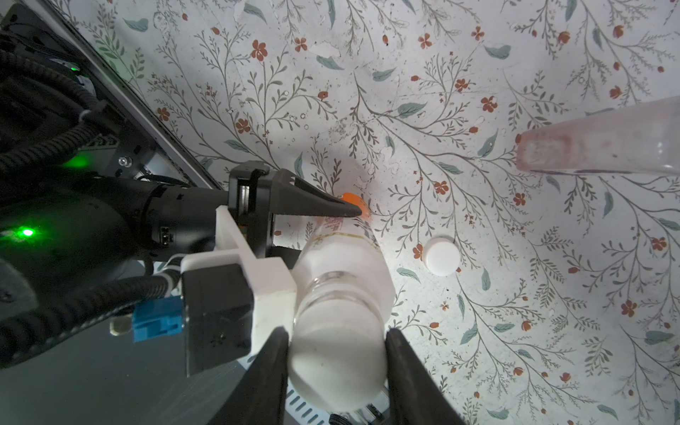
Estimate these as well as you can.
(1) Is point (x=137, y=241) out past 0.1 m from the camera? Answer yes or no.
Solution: Yes.
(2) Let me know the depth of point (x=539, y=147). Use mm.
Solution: 225 mm.
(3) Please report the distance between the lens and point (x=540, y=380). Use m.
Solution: 0.292 m.
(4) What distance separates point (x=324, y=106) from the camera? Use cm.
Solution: 26.4 cm.
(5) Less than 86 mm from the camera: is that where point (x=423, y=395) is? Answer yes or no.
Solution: Yes.
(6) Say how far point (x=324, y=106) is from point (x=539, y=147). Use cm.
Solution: 21.5 cm.
